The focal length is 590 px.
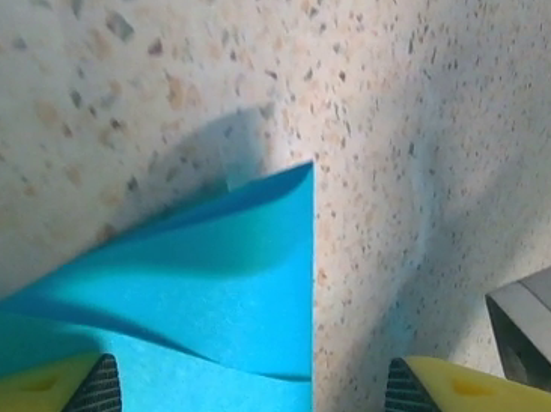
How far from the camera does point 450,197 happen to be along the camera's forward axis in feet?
0.702

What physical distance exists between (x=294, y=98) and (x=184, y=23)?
0.036 meters

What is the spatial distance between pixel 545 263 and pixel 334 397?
0.817 ft

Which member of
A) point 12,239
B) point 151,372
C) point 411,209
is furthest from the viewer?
point 411,209

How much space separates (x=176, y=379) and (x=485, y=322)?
21.9cm

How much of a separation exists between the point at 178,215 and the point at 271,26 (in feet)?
0.135

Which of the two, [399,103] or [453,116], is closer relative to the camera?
[399,103]

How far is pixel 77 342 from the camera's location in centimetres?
9.1

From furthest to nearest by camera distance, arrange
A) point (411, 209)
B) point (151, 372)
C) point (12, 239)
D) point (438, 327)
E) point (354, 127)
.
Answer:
point (438, 327)
point (411, 209)
point (354, 127)
point (151, 372)
point (12, 239)

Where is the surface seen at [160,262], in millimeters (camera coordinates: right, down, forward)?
(-20, 9, 99)

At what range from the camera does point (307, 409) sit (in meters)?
0.151

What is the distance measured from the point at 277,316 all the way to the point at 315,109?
0.046 meters

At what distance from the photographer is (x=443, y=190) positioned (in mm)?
205

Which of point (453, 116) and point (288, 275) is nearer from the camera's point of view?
point (288, 275)

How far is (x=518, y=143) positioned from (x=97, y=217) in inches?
8.81

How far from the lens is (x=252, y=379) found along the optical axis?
0.419ft

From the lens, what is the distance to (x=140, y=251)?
96mm

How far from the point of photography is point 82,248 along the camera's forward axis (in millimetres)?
90

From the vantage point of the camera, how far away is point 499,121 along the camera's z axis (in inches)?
9.32

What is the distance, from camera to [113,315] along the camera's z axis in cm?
9.6

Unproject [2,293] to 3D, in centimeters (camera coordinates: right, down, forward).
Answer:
(-3.8, 1.2, 8.1)

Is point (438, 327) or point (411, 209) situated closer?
point (411, 209)

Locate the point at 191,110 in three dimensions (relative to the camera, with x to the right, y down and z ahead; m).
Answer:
(-0.015, -0.017, 0.101)
